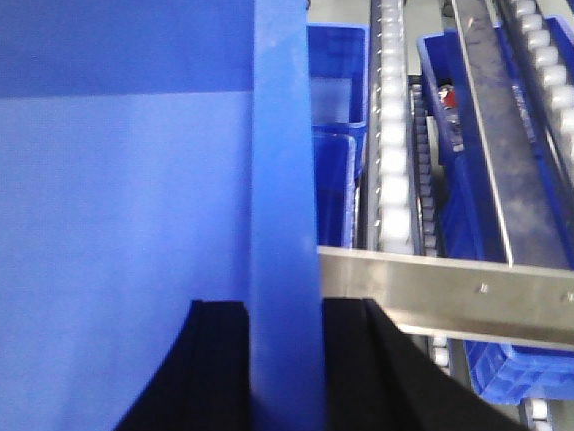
Query: depth from camera for the spot at (337,348)
Answer in metres. Answer in JSON.
Result: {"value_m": 0.099}
Query: depth from camera for the spot at (149,238)
Answer in metres. Answer in JSON.
Result: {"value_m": 0.286}
Query: depth from camera for the spot at (144,144)
Answer in metres. Answer in JSON.
Result: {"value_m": 0.307}
Query: depth from camera for the spot at (545,269)
Answer in metres. Answer in JSON.
Result: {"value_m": 0.334}
Query: depth from camera for the spot at (231,144)
Answer in metres. Answer in JSON.
Result: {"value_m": 0.312}
